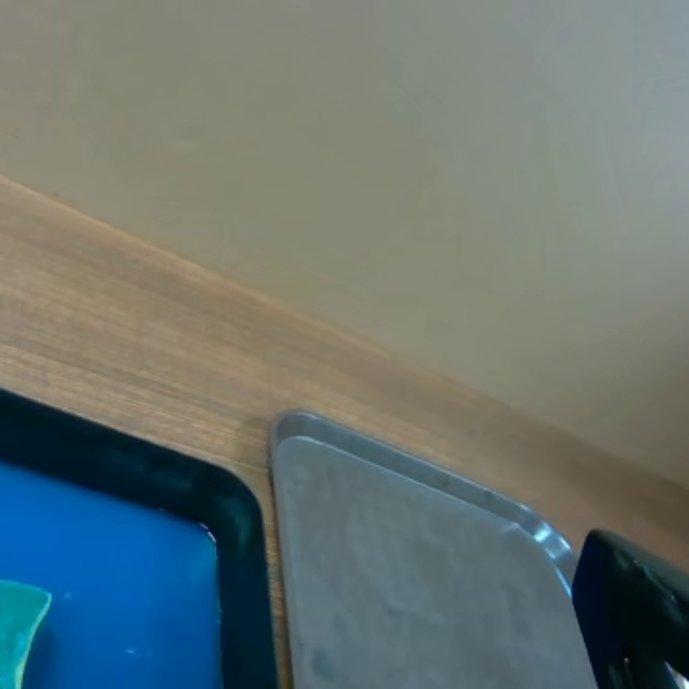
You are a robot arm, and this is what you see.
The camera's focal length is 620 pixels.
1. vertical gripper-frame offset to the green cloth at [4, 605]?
Down: 11.0 cm.
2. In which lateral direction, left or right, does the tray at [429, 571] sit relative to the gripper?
Right.
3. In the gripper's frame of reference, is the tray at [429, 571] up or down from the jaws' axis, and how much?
Down: 24.7 cm.
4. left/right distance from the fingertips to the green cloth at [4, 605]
Left: 9.4 cm.
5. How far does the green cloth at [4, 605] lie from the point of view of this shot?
22.3 cm.
